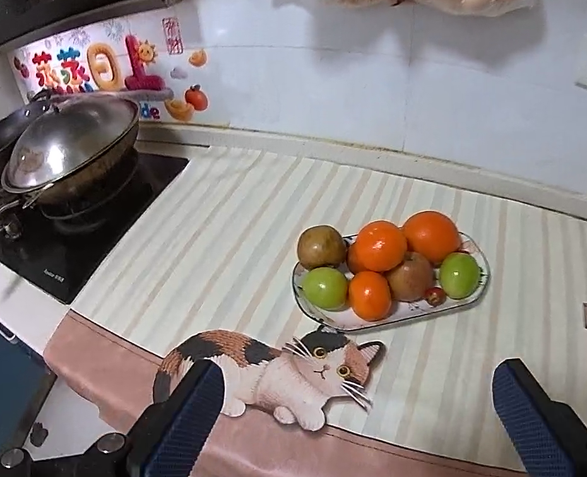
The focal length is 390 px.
In the actual world, the small red fruit seen at (x=435, y=296) is how far from the oval patterned plate seen at (x=471, y=303)? Give it in centimeters.
6.6 cm
Please tell me the depth of the point at (x=271, y=310) as seen from the camera. Give it in centimeters.
52.8 cm
Tell me how far into the scene the wok seen at (x=69, y=149) sits, measured from the camera. Give it in centimeters.
59.4 cm
is the small red fruit seen at (x=435, y=296) closer than 30 cm to the camera
Yes or no?
no
